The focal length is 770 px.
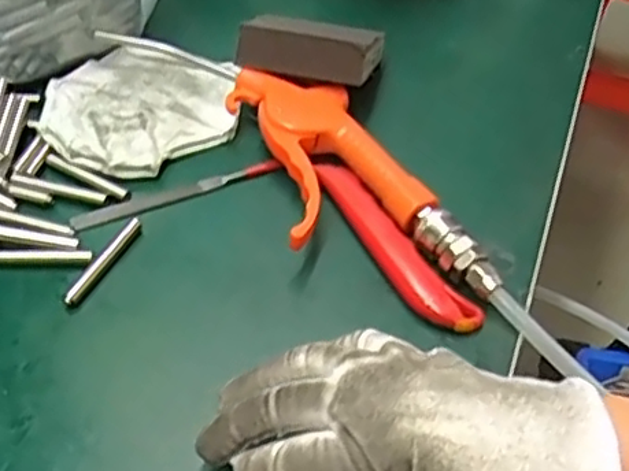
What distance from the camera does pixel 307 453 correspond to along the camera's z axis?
25.9cm

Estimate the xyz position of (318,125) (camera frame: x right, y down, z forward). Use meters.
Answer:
(0.002, -0.062, 0.427)

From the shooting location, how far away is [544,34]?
52.9cm

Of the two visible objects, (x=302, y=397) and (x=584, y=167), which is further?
(x=584, y=167)

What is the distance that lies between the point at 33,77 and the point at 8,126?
0.146 feet

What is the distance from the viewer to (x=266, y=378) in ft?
0.996

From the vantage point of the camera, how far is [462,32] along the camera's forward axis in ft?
1.735

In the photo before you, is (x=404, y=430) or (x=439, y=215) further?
(x=439, y=215)

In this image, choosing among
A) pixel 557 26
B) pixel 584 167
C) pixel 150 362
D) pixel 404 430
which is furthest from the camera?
pixel 584 167

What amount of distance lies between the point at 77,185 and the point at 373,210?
0.536 ft

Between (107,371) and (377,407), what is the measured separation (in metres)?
0.146

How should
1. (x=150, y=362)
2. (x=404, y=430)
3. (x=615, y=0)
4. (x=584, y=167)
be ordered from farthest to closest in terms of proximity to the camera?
(x=615, y=0) → (x=584, y=167) → (x=150, y=362) → (x=404, y=430)

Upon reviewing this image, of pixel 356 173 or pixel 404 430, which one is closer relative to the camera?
pixel 404 430

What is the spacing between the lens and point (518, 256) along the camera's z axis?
1.311ft

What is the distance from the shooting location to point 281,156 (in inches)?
16.16

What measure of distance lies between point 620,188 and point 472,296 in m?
1.246

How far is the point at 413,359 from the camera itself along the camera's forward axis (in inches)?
11.18

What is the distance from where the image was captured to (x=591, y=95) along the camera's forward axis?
1573mm

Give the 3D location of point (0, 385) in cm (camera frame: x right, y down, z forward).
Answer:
(-14.1, 6.7, 34.1)

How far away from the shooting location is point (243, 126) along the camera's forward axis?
1.500ft

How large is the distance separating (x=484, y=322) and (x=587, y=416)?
0.107m

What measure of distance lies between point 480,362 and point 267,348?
0.322ft

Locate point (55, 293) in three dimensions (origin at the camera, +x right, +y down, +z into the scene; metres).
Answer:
(-0.128, 0.029, 0.375)
